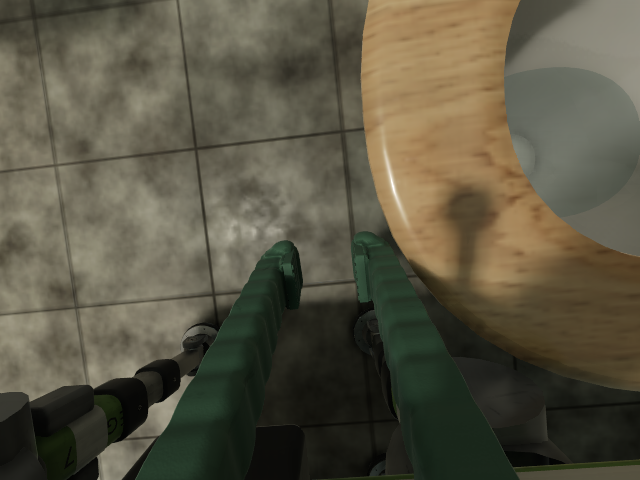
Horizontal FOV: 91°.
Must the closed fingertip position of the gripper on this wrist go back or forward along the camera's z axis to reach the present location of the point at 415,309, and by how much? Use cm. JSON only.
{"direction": "back", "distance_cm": 10.7}

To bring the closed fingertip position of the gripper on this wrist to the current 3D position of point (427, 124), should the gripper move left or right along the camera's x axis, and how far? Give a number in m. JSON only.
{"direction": "right", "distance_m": 0.063}

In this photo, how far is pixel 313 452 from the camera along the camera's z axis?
666mm

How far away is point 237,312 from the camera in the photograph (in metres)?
0.145

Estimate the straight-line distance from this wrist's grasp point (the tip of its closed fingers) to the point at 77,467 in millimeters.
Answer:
332

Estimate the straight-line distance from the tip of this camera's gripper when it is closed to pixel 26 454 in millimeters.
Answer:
282

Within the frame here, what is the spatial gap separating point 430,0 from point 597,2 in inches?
10.09

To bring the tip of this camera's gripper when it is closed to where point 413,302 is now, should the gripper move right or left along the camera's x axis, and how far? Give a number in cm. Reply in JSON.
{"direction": "right", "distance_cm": 3.4}

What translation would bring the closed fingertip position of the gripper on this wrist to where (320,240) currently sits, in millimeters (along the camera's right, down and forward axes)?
(-4, -17, 406)

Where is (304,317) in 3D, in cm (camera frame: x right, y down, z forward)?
(-3.2, 16.0, 65.0)

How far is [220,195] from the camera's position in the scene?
2.110ft

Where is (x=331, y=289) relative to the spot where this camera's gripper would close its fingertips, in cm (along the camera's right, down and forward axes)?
(1.9, 8.3, 41.1)

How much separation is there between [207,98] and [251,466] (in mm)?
629

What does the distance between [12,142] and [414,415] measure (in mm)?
915

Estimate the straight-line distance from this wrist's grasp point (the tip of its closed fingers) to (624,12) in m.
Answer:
0.403

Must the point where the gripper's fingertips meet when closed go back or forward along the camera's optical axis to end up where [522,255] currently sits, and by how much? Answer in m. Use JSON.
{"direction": "back", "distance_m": 0.034}

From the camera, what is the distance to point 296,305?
0.669 feet

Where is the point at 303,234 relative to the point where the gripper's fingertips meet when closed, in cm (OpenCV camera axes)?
(-3.8, -3.0, 40.7)

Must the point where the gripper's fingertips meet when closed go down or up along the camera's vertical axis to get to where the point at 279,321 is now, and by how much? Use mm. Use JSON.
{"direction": "down", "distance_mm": 27}

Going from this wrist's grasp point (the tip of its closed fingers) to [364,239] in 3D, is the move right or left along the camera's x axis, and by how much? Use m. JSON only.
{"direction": "right", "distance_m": 0.026}
